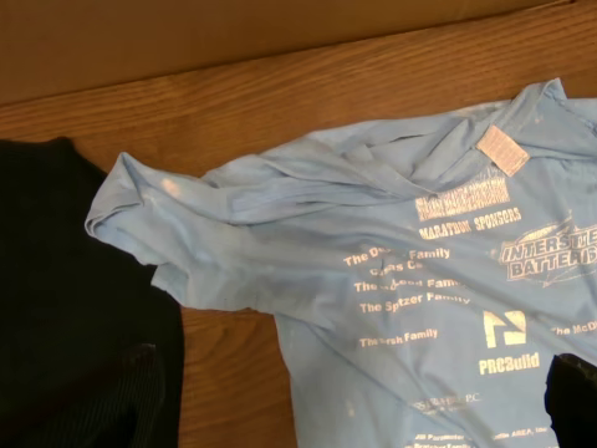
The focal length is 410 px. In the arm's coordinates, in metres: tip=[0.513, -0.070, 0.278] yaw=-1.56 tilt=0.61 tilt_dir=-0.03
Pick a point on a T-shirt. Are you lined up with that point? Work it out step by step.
T-shirt: at (437, 269)
Going straight down, the gripper lands at: (345, 309)
Error right in the image ≈ 0.085 m
Error up in the image ≈ 0.038 m
Image right, in the arm's axes = (cos(yaw), sin(yaw)) = (cos(-1.56), sin(-1.56)) = (0.011, -1.000)
Image up, in the arm's axes = (-sin(yaw), cos(yaw)) = (1.000, 0.011)
Move = error right × image right + error up × image up = 0.085 × (0.011, -1.000) + 0.038 × (1.000, 0.011) = (0.039, -0.085) m
New position = tip + move = (0.513, -0.070) + (0.039, -0.085) = (0.552, -0.155) m
Distance to move = √(0.039² + (-0.085)²) = 0.094 m
Lined up (within 0.02 m)? 0.094 ≥ 0.02, so no
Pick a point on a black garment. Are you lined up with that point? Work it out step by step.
Black garment: at (72, 340)
Going straight down, the gripper lands at: (345, 309)
Error right in the image ≈ -0.240 m
Error up in the image ≈ -0.029 m
Image right, in the arm's axes = (cos(yaw), sin(yaw)) = (cos(-1.56), sin(-1.56)) = (0.011, -1.000)
Image up, in the arm's axes = (-sin(yaw), cos(yaw)) = (1.000, 0.011)
Move = error right × image right + error up × image up = -0.240 × (0.011, -1.000) + (-0.029) × (1.000, 0.011) = (-0.032, 0.240) m
New position = tip + move = (0.513, -0.070) + (-0.032, 0.240) = (0.481, 0.170) m
Distance to move = √((-0.032)² + 0.240²) = 0.242 m
Lined up (within 0.02 m)? 0.242 ≥ 0.02, so no
